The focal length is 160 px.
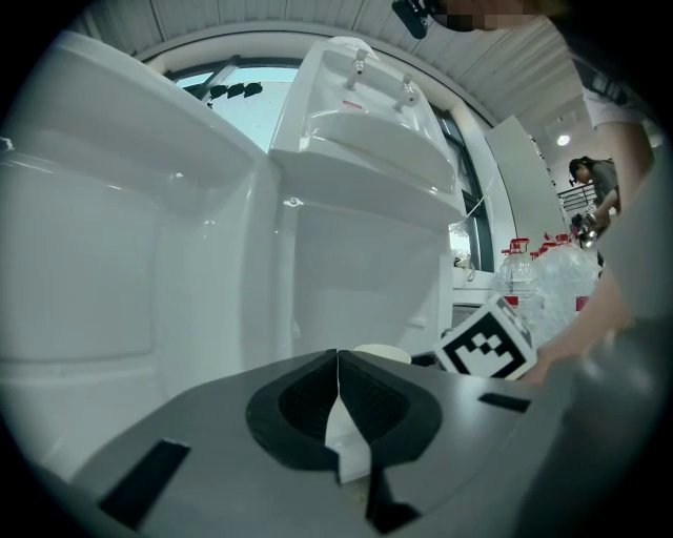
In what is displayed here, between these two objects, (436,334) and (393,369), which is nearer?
(393,369)

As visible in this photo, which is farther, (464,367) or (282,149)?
(282,149)

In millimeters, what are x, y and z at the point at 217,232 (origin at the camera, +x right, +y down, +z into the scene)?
(-86, -28, 99)

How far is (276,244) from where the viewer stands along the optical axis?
0.463 ft

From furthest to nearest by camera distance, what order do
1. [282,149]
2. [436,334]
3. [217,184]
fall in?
[436,334]
[282,149]
[217,184]

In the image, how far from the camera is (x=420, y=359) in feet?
0.702

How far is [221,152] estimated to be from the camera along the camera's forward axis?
0.085 metres

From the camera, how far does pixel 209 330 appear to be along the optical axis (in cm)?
9.2

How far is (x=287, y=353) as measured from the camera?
14.5 cm

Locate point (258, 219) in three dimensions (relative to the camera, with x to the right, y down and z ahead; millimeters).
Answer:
(-61, -41, 117)

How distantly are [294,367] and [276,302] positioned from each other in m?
0.073

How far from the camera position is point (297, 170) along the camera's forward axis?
0.139 m

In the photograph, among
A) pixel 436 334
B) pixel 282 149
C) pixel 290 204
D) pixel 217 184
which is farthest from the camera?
pixel 436 334

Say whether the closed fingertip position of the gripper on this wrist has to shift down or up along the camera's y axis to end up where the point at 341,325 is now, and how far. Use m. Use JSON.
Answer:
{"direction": "down", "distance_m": 0.067}

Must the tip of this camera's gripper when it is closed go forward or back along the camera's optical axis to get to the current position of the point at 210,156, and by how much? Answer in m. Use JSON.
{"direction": "back", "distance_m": 0.029}

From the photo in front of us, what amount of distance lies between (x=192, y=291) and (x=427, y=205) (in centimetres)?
26.4

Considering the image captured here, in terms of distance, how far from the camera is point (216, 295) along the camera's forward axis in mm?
96

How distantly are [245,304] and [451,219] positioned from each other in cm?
29.0

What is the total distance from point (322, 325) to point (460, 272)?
0.633m

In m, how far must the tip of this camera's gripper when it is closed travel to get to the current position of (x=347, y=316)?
0.235

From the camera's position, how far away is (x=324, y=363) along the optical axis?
8.8cm

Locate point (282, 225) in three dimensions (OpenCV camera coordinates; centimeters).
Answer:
(-5.0, -4.4, 14.8)

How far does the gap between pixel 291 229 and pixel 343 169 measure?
3.11 inches

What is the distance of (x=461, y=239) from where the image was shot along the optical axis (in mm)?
1125

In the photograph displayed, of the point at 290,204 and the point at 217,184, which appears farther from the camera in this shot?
the point at 290,204

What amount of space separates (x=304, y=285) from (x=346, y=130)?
0.255 metres

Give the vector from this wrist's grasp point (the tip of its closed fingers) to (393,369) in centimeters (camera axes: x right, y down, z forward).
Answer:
(2.4, 0.0, -3.6)
